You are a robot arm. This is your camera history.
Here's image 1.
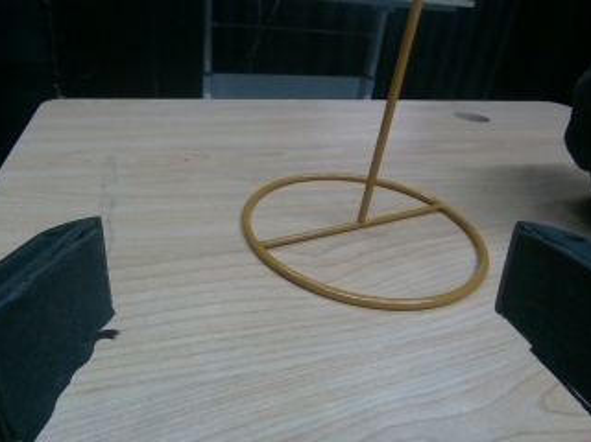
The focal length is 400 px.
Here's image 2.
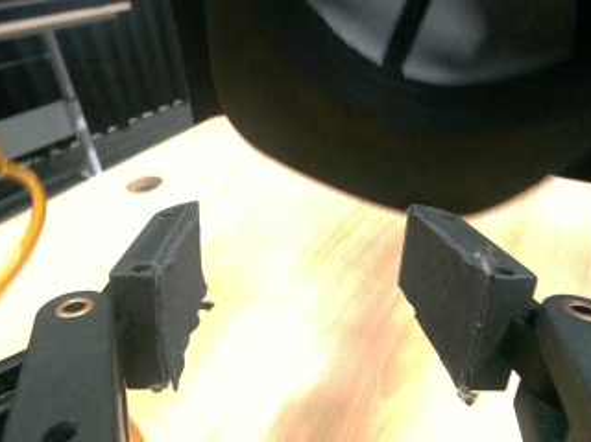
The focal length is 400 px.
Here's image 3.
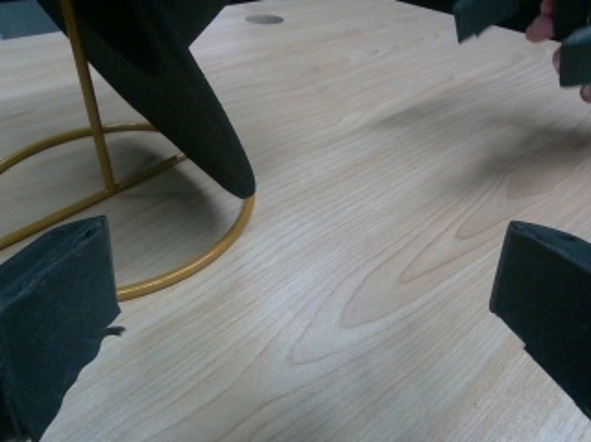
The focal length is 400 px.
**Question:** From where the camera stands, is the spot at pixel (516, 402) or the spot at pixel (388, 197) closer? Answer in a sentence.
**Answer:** Comparing the spot at pixel (516, 402) and the spot at pixel (388, 197), the smaller distance from the camera belongs to the spot at pixel (516, 402).

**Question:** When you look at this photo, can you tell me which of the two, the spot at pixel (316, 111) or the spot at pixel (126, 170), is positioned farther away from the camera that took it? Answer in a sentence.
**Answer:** Looking at the spot at pixel (316, 111) and the spot at pixel (126, 170), the one further back is the spot at pixel (316, 111).

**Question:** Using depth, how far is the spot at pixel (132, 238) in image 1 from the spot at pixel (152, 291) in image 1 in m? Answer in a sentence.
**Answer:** The distance of the spot at pixel (132, 238) in image 1 from the spot at pixel (152, 291) in image 1 is about 0.052 metres.

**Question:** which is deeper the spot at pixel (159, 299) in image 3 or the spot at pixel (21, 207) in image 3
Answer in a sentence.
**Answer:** Of the spot at pixel (159, 299) in image 3 and the spot at pixel (21, 207) in image 3, the one sitting further away is the spot at pixel (21, 207) in image 3.

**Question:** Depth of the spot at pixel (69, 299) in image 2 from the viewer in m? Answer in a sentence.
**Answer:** Relative to the camera, the spot at pixel (69, 299) in image 2 sits at a depth of 0.067 metres.

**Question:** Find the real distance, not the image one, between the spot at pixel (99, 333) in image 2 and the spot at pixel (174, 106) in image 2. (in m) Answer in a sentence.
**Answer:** The distance from the spot at pixel (99, 333) in image 2 to the spot at pixel (174, 106) in image 2 is 2.767 metres.

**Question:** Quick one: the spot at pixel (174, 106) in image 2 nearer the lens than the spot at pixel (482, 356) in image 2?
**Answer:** no

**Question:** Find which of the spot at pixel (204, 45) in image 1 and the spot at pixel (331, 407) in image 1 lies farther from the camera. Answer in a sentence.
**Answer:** Seen from the camera, of the spot at pixel (204, 45) in image 1 and the spot at pixel (331, 407) in image 1 the further one is the spot at pixel (204, 45) in image 1.

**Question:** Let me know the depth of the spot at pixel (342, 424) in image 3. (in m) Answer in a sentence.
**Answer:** The photo places the spot at pixel (342, 424) in image 3 at a depth of 0.137 metres.

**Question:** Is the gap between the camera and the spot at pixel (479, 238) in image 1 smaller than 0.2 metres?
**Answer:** no

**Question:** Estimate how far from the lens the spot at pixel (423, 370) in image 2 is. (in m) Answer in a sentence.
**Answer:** The spot at pixel (423, 370) in image 2 sits 0.284 metres from the camera.

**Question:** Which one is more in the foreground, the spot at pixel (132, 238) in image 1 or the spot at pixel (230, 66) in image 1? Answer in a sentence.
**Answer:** Out of the spot at pixel (132, 238) in image 1 and the spot at pixel (230, 66) in image 1, closest to the camera is the spot at pixel (132, 238) in image 1.

